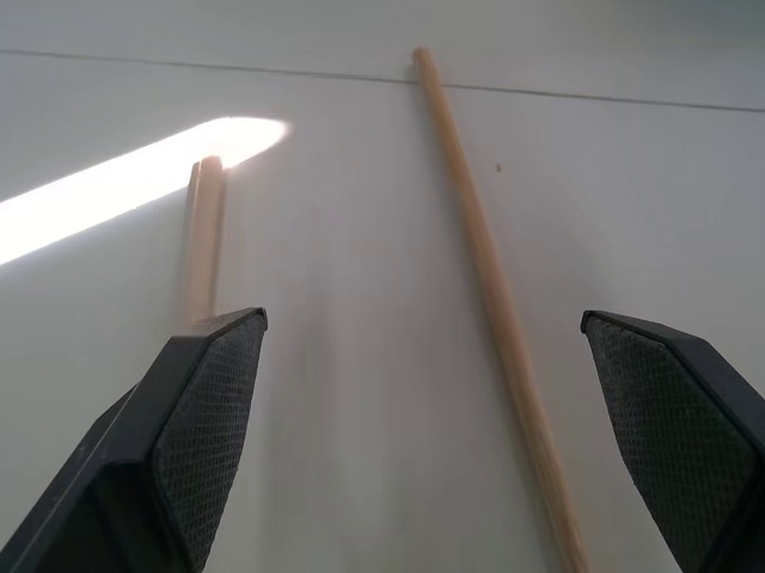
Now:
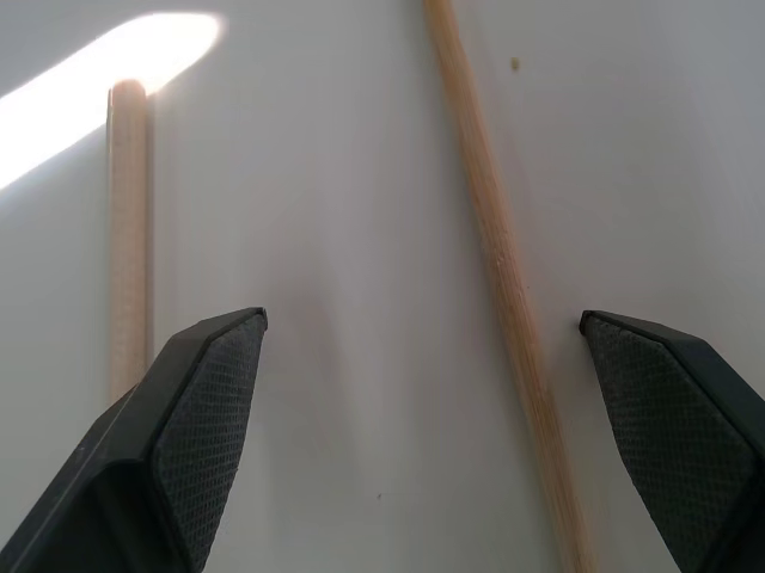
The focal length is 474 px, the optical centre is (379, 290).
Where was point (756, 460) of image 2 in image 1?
on the gripper
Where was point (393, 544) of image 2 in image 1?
[415, 527]
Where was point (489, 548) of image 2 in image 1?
[497, 529]
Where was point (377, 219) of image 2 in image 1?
[406, 272]
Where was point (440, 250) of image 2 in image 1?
[454, 296]
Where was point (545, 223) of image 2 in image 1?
[532, 282]
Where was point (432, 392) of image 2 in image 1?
[448, 401]
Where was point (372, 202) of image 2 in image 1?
[402, 260]
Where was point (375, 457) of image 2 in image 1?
[401, 452]
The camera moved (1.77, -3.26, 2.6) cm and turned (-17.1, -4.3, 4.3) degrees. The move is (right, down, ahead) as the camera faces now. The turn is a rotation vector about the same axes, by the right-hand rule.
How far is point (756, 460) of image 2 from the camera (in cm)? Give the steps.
In image 1: it moves with the camera, so can't triangulate
Depth by eye ≈ 5.6 cm
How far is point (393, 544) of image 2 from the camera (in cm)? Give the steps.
In image 1: (415, 527)
Lens distortion: small
Without the rotation = (415, 527) rotated by (17.1, 4.3, -4.3) degrees = (457, 366)
Disparity in y = 366 - 544 = -178 px
Pixels from centre = 366 - 290 = 76 px
Depth = (focal length × move down - pixels from centre × move ahead) / disparity = (474 × (-3.26) - 76 × 2.6) / (-178) = (-1545.24 - 197.6) / (-178) = -1742.84 / (-178) = 9.8 cm
